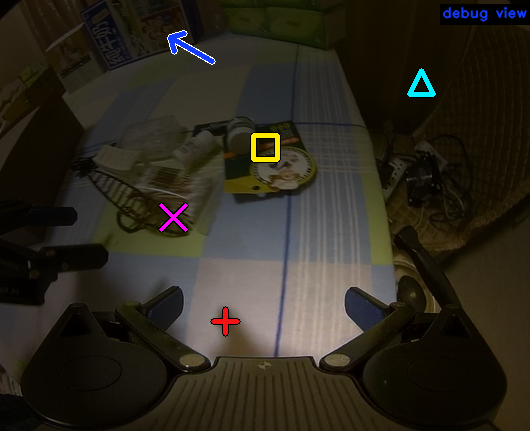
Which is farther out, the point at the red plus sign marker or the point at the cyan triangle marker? the point at the cyan triangle marker
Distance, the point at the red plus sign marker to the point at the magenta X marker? 12 cm
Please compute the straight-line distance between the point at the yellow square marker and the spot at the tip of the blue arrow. 48 cm
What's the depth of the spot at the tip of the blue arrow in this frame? 44 cm
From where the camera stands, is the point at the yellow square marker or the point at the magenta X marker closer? the point at the magenta X marker
